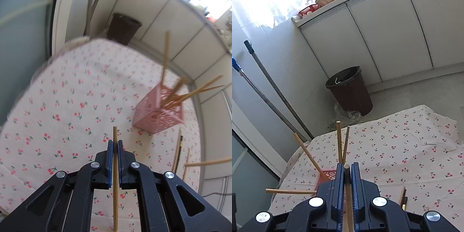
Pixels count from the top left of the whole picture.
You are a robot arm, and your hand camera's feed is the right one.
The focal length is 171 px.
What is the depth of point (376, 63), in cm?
117.1
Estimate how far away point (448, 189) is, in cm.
31.8
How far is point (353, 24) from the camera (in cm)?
100.9
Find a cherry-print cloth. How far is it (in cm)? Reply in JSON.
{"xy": [420, 160], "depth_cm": 41.2}
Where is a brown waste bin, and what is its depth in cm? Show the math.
Pixel: (351, 91)
Endpoints: (335, 98), (367, 88)
Apparent span = sqrt((367 - 335)^2 + (98 - 88)^2) = 34 px
True span ≈ 22.1 cm
Depth = focal length * true span / apparent span = 171 * 22.1 / 34 = 111.2 cm
